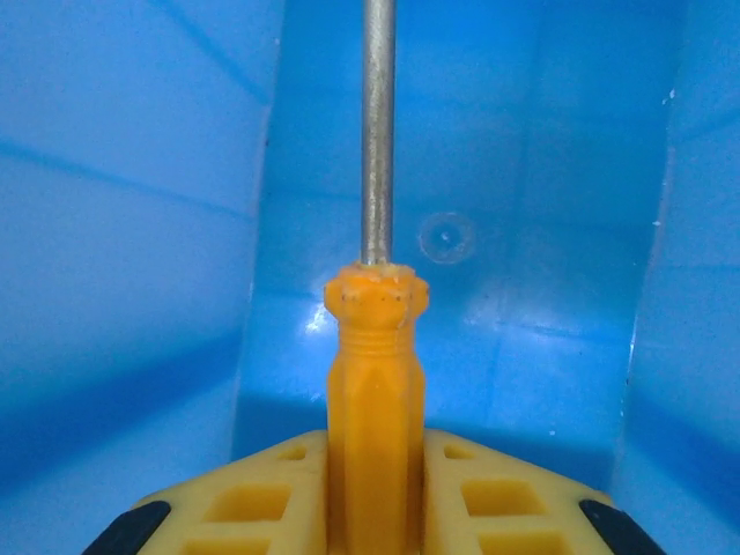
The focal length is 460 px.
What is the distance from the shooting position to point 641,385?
0.14 metres

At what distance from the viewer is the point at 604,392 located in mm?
141

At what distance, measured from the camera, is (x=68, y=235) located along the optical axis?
7.6 centimetres

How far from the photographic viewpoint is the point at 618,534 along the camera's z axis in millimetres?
56

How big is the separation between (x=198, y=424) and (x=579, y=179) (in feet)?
0.45

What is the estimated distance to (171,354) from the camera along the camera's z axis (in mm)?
113

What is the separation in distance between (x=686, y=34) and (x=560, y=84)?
38 millimetres

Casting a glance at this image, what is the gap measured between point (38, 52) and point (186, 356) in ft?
0.25

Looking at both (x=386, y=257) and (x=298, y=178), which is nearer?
(x=386, y=257)

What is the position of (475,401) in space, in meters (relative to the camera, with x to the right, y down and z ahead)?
(0.034, 0.038, 0.146)

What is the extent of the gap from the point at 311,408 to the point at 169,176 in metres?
0.09

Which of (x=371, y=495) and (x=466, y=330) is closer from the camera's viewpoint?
(x=371, y=495)

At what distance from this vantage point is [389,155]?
80 millimetres

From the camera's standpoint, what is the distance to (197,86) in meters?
0.11

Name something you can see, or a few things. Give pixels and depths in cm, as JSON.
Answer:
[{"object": "bin", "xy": [140, 231], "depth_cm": 9.4}, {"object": "screwdriver", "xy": [372, 383], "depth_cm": 7.4}]

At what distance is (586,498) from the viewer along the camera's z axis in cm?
6.4

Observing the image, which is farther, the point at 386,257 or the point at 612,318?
the point at 612,318

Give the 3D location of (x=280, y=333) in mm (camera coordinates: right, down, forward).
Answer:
(-30, 17, 153)
